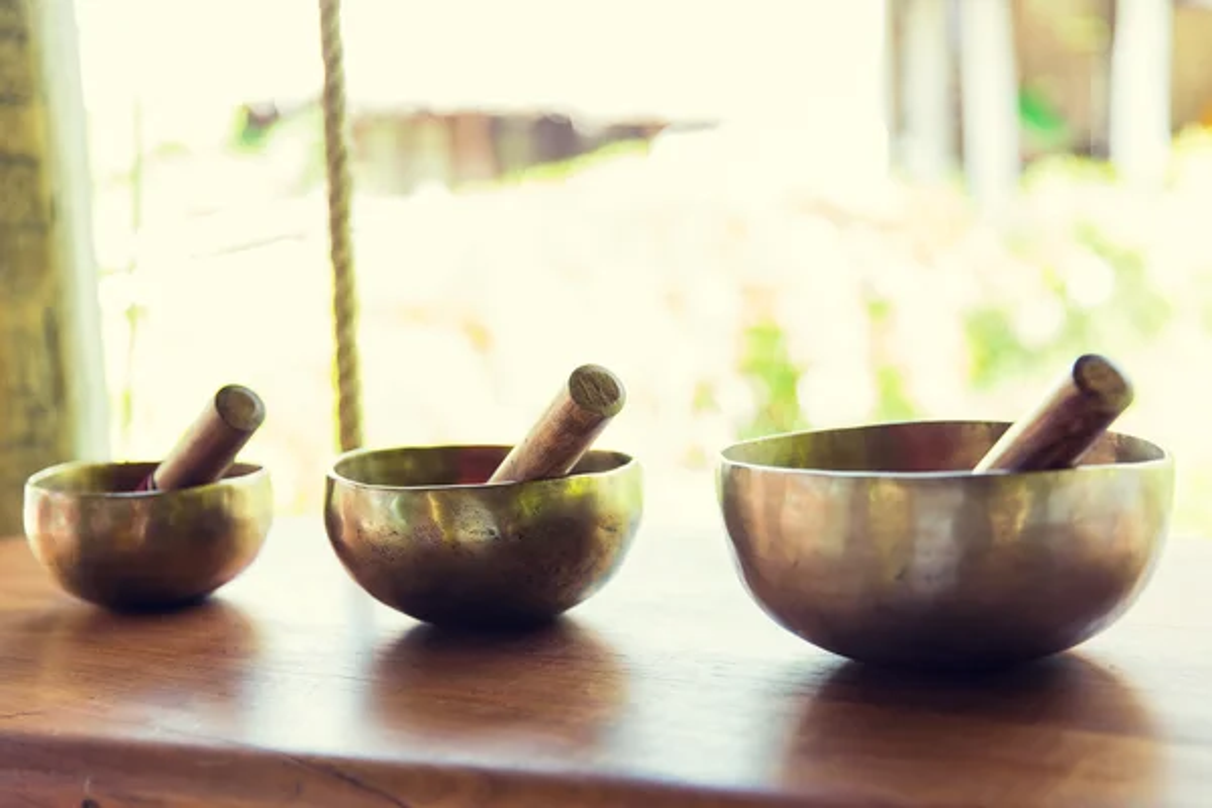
What's the minimum gripper opening that fits around the wooden mallet at pixel (1063,419)? Reply in plain English.
=> It measures about 2.7 centimeters.
what length is the brass singing bowl at pixel (940,540)
Reply in plain English.
=> 17.1 centimeters, roughly.
What depth would a depth sensor at the camera report for the wooden mallet at pixel (1063,419)? Reply in plain English.
=> Approximately 81.7 centimeters.
